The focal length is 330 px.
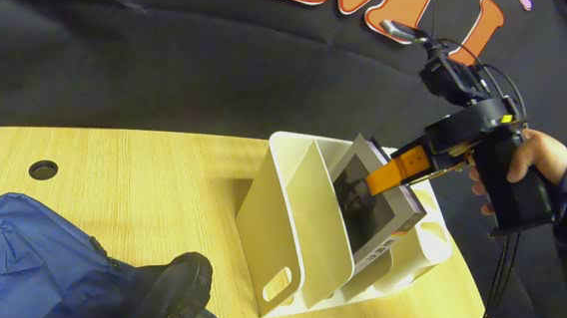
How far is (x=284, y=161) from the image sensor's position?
0.538 m

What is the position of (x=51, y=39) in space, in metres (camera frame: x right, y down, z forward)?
(-0.337, -0.238, 0.380)

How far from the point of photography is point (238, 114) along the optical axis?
0.685m

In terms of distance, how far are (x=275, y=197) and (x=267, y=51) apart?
0.299 metres

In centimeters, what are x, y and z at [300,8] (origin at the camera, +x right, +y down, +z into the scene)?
(5.6, -28.5, 49.4)

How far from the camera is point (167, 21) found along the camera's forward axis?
441mm

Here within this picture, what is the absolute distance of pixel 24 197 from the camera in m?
0.284

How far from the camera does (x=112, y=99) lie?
0.539 metres

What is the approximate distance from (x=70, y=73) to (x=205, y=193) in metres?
0.356

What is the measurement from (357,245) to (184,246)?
0.893 feet

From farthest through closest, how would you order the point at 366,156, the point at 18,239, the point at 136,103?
the point at 136,103, the point at 366,156, the point at 18,239

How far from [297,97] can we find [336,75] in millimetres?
103

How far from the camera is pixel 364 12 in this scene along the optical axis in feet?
1.748

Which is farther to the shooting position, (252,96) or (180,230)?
(252,96)

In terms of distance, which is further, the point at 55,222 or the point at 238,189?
the point at 238,189

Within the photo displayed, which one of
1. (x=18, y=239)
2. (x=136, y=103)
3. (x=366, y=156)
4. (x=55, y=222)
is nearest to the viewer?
(x=18, y=239)

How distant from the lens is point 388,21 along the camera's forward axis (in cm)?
56.4

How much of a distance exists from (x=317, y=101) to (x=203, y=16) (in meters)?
0.338

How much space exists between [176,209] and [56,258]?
0.267 m

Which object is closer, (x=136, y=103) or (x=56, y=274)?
(x=56, y=274)

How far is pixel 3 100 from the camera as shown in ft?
1.382

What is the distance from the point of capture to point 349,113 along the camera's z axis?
30.63 inches

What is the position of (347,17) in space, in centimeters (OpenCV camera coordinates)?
(14.5, -28.9, 53.6)
